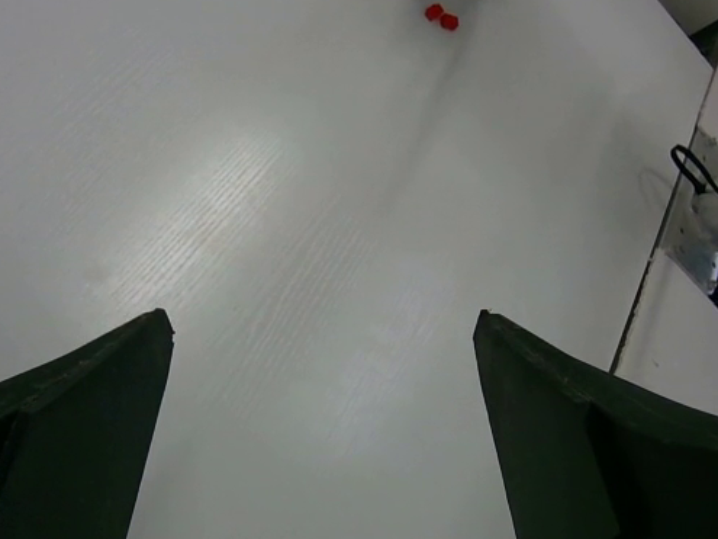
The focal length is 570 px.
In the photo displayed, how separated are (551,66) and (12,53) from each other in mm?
497

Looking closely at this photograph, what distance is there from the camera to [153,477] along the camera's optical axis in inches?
13.23

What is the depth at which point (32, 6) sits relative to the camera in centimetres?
35.6

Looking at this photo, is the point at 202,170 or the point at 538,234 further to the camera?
the point at 538,234

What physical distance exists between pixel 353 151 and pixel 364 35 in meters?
0.111

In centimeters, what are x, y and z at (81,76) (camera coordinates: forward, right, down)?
(36.3, -18.1, -12.6)

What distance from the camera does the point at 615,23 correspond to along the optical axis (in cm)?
67.3

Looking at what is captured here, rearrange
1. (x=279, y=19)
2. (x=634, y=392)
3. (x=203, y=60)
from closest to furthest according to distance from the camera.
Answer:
(x=634, y=392), (x=203, y=60), (x=279, y=19)

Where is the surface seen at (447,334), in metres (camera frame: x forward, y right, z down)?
(0.460, 0.071, 0.052)

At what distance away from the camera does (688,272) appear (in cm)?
62.8

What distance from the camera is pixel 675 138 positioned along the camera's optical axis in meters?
0.680

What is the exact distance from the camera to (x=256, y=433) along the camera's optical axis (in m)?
0.370

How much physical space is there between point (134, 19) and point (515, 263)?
1.195ft

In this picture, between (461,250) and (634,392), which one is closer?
(634,392)

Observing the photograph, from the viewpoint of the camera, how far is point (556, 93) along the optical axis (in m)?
0.591

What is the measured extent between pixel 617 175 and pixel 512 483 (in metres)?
0.565

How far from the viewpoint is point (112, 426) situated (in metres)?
0.115

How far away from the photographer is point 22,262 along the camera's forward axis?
325 mm

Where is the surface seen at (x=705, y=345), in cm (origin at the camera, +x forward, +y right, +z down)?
(61.7, 37.3, 8.1)

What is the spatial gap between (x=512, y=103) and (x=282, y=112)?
0.248 m

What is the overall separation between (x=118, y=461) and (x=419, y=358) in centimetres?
34.1

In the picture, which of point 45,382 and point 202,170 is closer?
point 45,382

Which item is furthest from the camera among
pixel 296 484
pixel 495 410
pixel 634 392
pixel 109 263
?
pixel 296 484
